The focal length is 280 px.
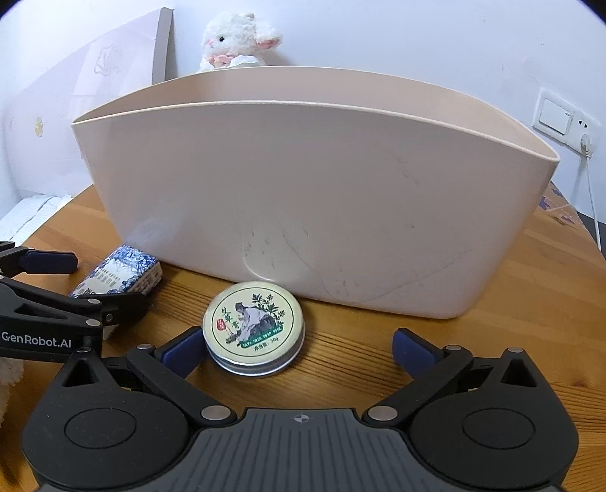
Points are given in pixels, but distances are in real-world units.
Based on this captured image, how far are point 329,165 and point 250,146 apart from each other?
0.098ft

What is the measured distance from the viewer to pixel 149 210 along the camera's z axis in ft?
0.471

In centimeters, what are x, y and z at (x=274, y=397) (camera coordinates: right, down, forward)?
(-1.3, 6.5, 13.0)

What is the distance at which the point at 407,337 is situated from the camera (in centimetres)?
11.4

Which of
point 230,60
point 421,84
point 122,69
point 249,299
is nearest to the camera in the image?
point 249,299

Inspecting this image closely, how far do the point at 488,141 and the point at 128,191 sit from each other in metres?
0.174

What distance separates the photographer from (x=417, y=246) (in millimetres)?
115

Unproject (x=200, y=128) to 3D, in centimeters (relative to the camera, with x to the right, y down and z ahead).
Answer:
(-3.8, -5.3, 9.5)

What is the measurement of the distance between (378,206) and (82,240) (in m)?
0.276

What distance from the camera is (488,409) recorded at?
0.051 metres

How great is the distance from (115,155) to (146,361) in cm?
10.9

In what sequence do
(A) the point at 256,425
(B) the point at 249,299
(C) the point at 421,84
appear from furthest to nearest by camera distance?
(C) the point at 421,84 → (B) the point at 249,299 → (A) the point at 256,425

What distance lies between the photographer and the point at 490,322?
6.32 inches

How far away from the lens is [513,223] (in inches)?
3.76

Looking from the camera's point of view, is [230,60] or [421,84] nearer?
[421,84]

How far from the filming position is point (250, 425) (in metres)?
0.053

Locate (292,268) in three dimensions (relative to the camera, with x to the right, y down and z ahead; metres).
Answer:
(-0.004, 0.001, 0.145)

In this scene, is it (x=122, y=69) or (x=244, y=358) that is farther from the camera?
(x=122, y=69)

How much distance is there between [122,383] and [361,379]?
11.2cm

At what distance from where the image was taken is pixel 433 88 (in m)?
0.210

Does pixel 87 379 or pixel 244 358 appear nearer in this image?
pixel 87 379

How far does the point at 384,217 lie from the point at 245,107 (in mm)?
67

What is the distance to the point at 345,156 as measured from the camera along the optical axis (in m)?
0.092
